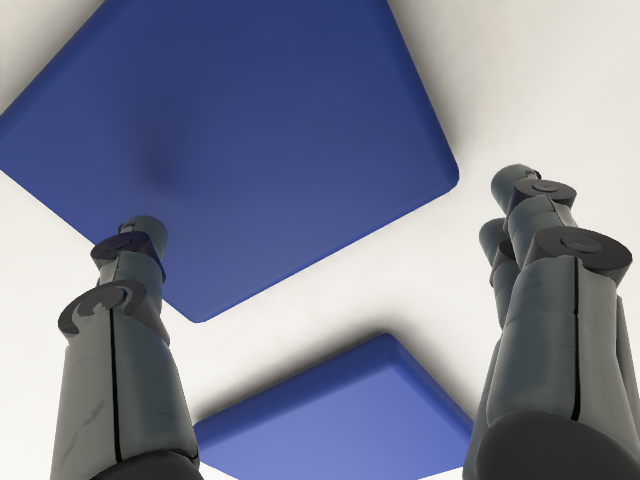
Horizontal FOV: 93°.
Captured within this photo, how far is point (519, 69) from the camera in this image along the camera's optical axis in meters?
0.137

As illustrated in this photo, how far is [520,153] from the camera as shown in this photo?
157 millimetres

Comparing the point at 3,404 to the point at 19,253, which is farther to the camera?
the point at 3,404

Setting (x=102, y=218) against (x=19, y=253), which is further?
(x=19, y=253)

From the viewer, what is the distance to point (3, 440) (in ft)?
1.031

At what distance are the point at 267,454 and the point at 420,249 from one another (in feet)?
0.741

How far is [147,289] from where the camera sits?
90mm

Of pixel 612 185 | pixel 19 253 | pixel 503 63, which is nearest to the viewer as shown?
pixel 503 63

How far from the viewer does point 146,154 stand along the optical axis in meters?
0.134

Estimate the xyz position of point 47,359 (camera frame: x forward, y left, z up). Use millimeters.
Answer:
(245, 219, -96)

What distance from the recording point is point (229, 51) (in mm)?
113

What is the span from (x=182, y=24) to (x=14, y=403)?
0.364 meters

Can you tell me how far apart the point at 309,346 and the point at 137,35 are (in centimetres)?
20.9

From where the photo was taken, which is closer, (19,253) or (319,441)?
(19,253)

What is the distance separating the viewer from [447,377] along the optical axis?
0.258 m

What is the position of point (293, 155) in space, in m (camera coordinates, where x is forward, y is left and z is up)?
(0.134, 0.012, 0.037)

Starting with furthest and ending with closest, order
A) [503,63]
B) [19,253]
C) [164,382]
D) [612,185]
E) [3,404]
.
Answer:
[3,404] > [19,253] > [612,185] > [503,63] > [164,382]

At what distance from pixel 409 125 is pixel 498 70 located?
0.172 ft

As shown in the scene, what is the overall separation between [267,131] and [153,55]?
0.159 ft

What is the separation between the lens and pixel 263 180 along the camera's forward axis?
0.460ft

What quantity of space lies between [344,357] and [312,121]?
0.563 ft

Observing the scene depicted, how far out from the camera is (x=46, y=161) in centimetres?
13.5

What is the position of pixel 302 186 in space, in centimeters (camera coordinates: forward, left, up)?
(14.2, 0.8, 2.5)
